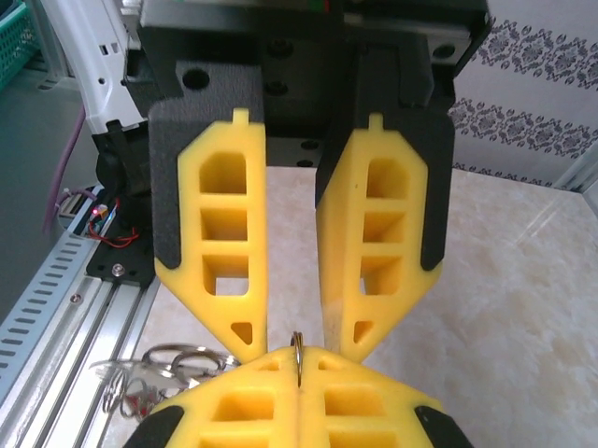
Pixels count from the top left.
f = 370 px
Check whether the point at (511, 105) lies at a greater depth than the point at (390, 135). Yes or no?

Yes

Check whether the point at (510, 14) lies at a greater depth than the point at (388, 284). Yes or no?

Yes

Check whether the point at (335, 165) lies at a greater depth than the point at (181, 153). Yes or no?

Yes

